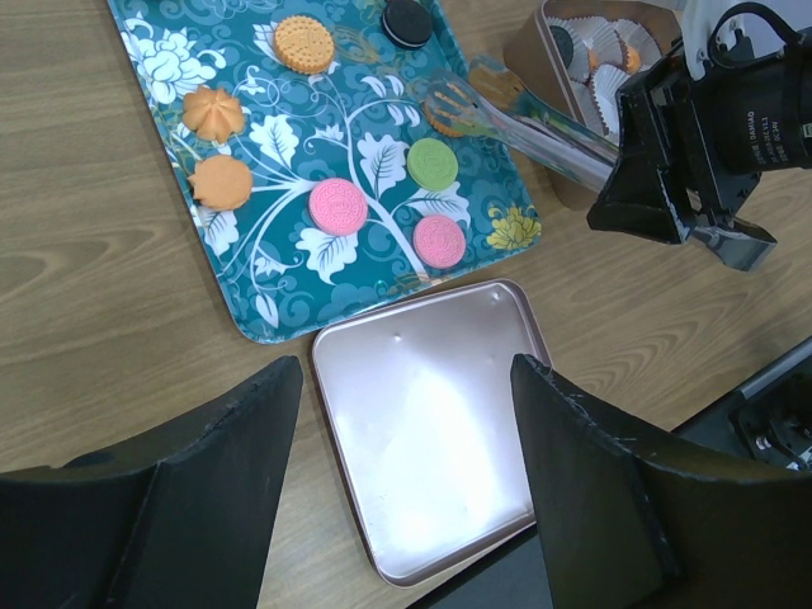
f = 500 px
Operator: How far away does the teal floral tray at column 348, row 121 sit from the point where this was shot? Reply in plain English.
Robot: I'd say 40 cm.
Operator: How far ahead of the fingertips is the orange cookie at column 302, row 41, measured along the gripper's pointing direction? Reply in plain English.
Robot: 33 cm ahead.
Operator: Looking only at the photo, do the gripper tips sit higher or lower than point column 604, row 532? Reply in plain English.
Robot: The gripper tips are higher in the photo.
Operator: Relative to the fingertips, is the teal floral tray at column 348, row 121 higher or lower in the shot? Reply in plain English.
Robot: The teal floral tray at column 348, row 121 is higher in the shot.
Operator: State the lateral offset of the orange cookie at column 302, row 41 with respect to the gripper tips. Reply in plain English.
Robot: About 8 cm left, I think.
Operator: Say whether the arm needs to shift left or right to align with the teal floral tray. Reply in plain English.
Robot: From what I can see, left.
